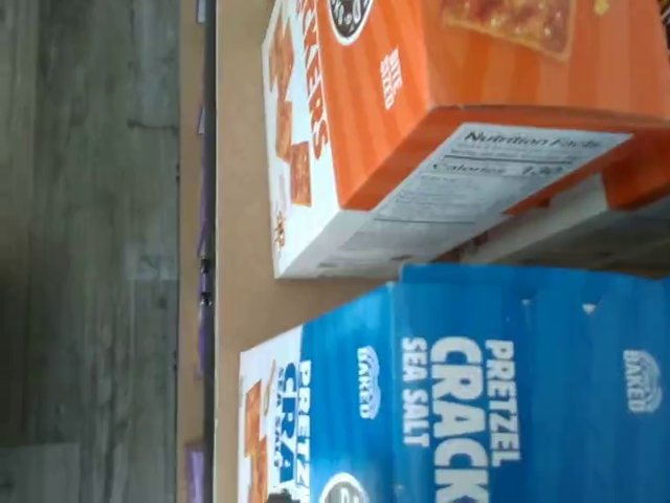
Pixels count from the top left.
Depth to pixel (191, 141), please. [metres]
1.022 meters

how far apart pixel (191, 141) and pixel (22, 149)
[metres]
0.262 meters

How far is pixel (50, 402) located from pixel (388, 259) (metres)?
0.812 meters

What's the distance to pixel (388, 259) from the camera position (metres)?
0.297 meters

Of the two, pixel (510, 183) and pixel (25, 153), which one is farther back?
pixel (25, 153)

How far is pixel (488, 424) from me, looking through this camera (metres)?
0.123 meters

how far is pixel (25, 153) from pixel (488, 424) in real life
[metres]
1.050 meters

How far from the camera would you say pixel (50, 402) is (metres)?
0.937 meters

